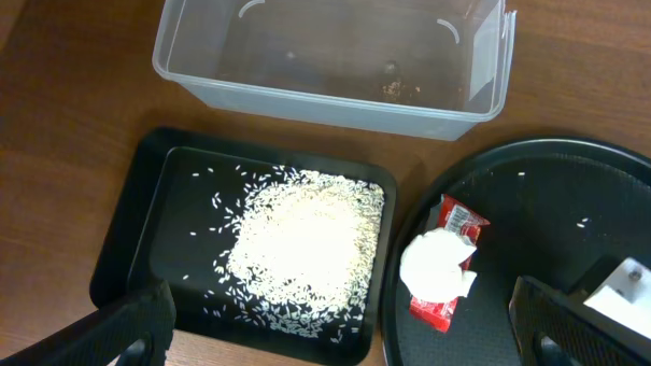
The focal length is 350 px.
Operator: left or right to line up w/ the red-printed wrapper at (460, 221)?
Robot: right
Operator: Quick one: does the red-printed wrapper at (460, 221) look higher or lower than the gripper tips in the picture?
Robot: higher
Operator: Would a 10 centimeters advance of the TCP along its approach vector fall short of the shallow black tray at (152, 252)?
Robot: yes
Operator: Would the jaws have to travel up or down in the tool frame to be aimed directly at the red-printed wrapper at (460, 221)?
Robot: down
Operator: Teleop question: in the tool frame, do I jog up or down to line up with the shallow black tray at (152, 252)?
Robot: down
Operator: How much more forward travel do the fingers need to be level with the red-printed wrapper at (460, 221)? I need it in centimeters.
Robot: 22.1 centimeters
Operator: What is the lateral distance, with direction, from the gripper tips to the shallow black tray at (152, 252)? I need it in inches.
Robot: left by 8.1 inches
